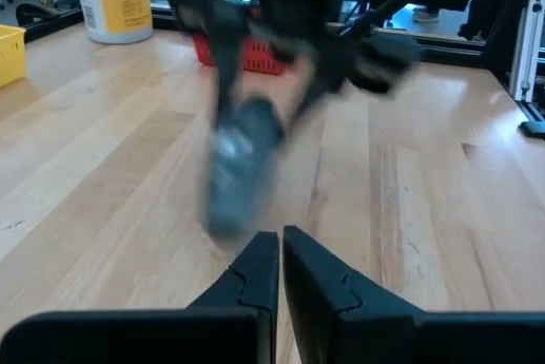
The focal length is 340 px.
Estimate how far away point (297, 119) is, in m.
0.241
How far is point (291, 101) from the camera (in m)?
0.412
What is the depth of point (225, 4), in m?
0.234
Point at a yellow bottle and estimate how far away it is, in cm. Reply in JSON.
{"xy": [115, 3], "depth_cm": 52.2}
